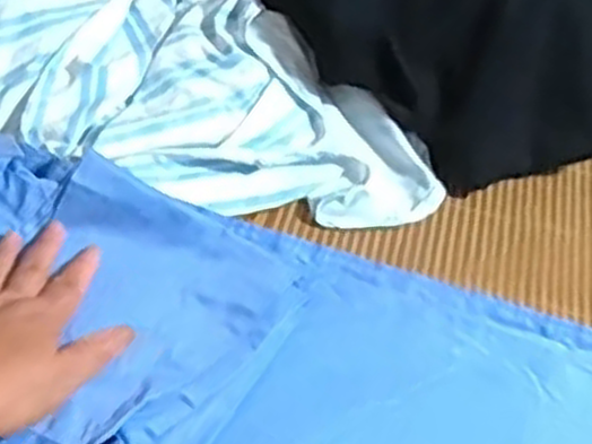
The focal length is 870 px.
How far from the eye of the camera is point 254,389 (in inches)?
20.22

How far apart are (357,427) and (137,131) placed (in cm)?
24.8

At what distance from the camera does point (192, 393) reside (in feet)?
1.636

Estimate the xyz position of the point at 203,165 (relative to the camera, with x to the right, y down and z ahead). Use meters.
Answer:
(-0.066, -0.040, 0.617)

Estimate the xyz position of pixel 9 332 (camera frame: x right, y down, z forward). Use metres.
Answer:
(-0.156, 0.062, 0.462)

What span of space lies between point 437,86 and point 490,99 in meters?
0.037

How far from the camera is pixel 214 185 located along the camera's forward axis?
2.016 feet

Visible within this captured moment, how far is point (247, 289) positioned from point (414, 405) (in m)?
0.116

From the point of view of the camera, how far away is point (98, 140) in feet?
1.957

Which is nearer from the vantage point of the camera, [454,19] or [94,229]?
[94,229]

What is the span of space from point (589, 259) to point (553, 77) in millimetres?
128

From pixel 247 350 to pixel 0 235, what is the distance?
18.1 centimetres

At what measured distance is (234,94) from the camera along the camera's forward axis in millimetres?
641

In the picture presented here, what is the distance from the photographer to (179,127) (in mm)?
619

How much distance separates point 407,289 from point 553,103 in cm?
18.4

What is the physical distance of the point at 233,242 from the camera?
57.6cm

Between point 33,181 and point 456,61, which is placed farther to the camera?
point 456,61

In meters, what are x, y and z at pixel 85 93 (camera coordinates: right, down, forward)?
(-0.157, -0.097, 0.633)

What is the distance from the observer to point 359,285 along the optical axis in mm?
581

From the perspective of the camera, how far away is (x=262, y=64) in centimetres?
65.4

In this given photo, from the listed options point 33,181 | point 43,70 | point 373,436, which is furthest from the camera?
point 43,70

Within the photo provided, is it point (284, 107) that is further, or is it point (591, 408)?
point (284, 107)

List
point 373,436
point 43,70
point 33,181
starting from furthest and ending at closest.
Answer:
point 43,70, point 33,181, point 373,436
